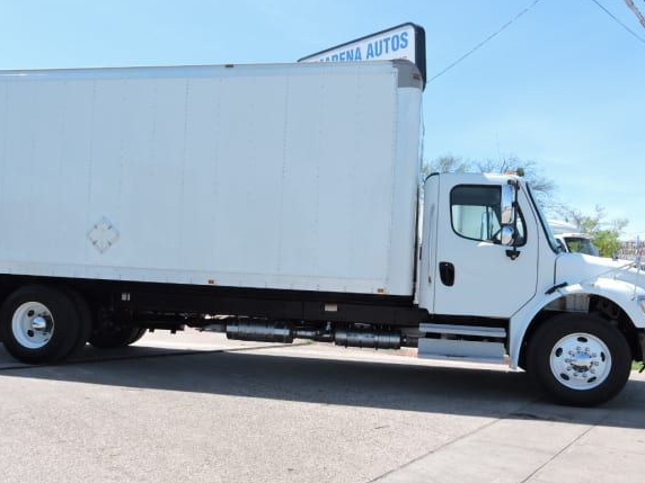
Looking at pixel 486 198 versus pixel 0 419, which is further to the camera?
pixel 486 198

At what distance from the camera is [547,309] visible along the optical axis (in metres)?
7.45

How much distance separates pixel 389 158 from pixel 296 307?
219 centimetres

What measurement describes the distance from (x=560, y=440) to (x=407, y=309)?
258cm

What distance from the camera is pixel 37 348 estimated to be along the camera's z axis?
8123mm

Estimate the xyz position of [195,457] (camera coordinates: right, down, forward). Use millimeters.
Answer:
(-953, 1629, 4573)

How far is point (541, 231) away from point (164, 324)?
16.8ft

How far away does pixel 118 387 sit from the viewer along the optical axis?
703 centimetres

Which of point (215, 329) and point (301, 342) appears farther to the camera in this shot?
point (301, 342)

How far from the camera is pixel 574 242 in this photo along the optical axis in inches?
428

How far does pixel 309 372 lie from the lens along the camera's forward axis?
8.99 m

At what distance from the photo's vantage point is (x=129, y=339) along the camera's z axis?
10.3 metres

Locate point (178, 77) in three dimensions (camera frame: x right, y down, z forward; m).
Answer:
(-1.80, -2.05, 7.85)

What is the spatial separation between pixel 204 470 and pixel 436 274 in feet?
13.6

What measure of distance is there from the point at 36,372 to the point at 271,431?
392 cm

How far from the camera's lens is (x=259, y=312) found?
26.2ft

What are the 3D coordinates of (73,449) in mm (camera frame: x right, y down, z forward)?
(-1894, 1589, 4578)

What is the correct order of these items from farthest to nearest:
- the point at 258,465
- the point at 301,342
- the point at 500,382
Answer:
1. the point at 301,342
2. the point at 500,382
3. the point at 258,465

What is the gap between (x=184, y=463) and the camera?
14.5 feet

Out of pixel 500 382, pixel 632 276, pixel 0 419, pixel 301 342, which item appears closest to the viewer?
pixel 0 419

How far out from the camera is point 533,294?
739 cm

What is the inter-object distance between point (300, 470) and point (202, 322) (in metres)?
4.32
